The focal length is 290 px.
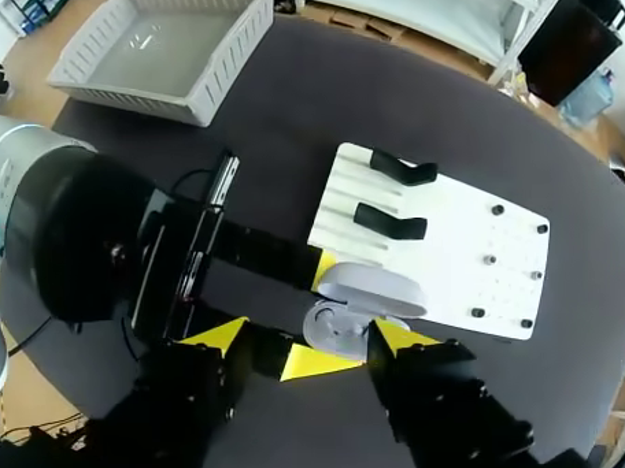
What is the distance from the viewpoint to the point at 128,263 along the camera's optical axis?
0.340ft

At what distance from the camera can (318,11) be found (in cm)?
120.3

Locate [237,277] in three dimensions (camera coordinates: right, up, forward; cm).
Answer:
(-7.6, -4.5, 28.8)

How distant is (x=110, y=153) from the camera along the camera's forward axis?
1.034 feet

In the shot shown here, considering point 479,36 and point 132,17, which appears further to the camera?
point 479,36

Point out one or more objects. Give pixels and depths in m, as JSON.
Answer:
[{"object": "earbud case", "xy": [339, 323], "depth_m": 0.121}]

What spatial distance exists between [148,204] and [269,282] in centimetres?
18.6

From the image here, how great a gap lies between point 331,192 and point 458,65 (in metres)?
1.41

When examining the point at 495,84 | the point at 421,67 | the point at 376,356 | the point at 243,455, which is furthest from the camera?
the point at 495,84

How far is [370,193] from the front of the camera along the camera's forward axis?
0.29 metres

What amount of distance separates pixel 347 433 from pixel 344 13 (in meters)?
1.67

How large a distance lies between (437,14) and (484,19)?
1.068 ft

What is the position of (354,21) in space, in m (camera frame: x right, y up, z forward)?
(0.210, 1.093, 1.185)

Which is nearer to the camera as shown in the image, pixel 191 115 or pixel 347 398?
pixel 347 398

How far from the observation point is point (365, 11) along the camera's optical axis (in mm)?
1116

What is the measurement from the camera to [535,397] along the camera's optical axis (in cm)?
25.5

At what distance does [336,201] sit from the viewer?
11.54 inches

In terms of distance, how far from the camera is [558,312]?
0.27 meters
